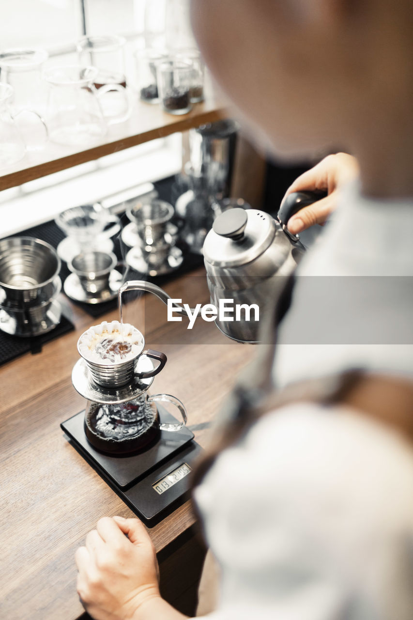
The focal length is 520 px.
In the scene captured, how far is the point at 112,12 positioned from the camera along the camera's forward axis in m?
1.56

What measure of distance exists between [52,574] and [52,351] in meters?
0.51

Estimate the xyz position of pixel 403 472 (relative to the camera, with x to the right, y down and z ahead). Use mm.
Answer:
(133, 109, 349)

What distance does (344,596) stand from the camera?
14.5 inches

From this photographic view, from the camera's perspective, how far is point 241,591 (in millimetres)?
423

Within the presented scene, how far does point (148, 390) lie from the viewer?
1.03 m

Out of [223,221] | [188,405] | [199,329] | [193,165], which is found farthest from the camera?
[193,165]

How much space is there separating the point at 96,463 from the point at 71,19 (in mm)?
1262

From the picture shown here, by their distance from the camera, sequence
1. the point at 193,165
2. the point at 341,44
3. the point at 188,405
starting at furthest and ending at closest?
1. the point at 193,165
2. the point at 188,405
3. the point at 341,44

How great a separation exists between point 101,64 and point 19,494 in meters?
0.93

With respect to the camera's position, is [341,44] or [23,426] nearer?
[341,44]

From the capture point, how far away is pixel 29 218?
5.07 ft

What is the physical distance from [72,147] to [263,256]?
554 millimetres

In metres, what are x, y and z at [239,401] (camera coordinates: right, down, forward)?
(0.04, 0.12, 0.67)

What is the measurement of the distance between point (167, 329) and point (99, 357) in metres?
0.42

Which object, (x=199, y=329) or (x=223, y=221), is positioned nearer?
(x=223, y=221)

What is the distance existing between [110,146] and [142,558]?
77cm

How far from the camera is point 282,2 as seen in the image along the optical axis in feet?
1.09

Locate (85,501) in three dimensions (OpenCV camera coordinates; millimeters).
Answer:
(-210, 332, 897)

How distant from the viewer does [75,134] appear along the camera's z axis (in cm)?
107

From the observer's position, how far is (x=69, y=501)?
90 centimetres

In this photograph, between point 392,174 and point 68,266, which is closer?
point 392,174

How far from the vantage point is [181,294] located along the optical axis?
137 cm
